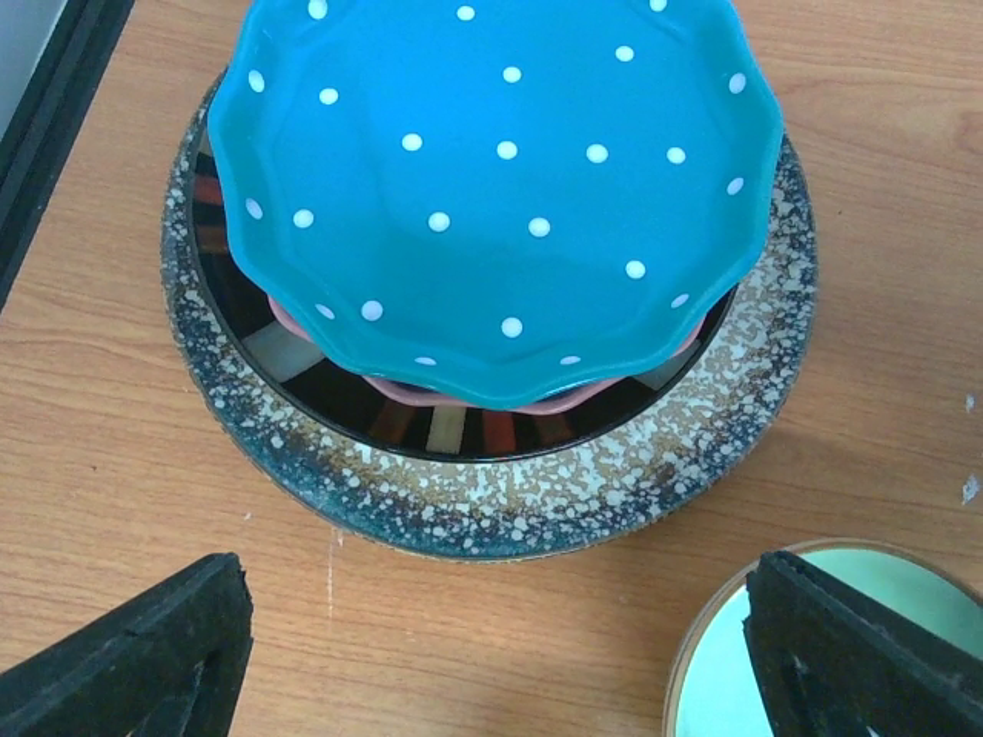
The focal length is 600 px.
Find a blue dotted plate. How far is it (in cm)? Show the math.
Position in the image: (499, 198)
Endpoints: (229, 204), (768, 204)
Span in the image = 768 - 229 = 539 px
Real span ~ 18.0 cm
Depth = focal length * real span / span in the image = 600 * 18.0 / 539 = 20.0 cm
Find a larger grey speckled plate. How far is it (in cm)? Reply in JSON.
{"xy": [585, 495], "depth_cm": 23.4}
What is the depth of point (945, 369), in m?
0.267
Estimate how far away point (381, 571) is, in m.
0.237
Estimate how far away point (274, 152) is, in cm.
21.6
